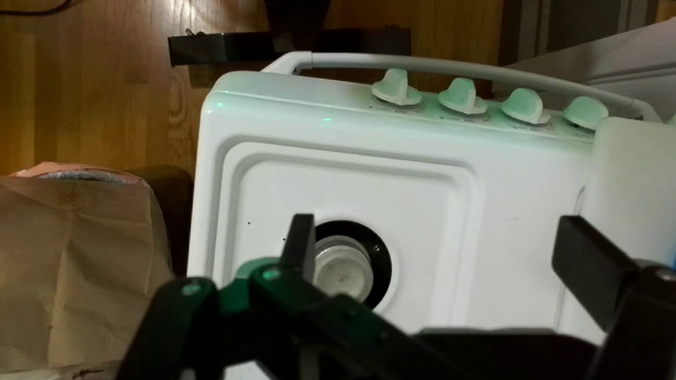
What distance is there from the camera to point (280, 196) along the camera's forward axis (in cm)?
41.3

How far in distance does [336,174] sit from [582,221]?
282 mm

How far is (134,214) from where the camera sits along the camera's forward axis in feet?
2.253

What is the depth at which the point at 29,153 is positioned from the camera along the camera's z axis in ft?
4.155

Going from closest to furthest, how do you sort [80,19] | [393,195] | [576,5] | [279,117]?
[279,117]
[393,195]
[576,5]
[80,19]

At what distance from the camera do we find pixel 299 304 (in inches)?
3.91

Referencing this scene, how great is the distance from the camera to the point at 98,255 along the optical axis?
0.602 metres

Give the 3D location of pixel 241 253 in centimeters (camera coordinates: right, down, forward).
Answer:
(-8.9, 5.8, 41.3)

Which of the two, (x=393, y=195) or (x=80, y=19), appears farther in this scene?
(x=80, y=19)

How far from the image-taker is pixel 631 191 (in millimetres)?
409

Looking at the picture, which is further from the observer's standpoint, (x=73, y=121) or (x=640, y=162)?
(x=73, y=121)

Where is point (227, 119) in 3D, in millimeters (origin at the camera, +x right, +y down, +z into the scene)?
(-94, -60, 382)

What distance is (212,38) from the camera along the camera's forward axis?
1.175m

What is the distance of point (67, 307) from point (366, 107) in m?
0.409

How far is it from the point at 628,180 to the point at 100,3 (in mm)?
1322

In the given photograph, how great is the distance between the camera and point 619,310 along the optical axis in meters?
0.093

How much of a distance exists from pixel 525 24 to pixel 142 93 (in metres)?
1.100

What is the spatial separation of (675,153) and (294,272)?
43.8 centimetres

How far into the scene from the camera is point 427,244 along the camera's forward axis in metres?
0.435

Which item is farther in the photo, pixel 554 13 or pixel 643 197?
pixel 554 13

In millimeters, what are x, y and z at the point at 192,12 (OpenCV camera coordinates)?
(-403, -493, 1244)

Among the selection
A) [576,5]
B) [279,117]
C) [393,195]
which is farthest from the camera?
[576,5]

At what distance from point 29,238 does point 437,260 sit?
517 millimetres
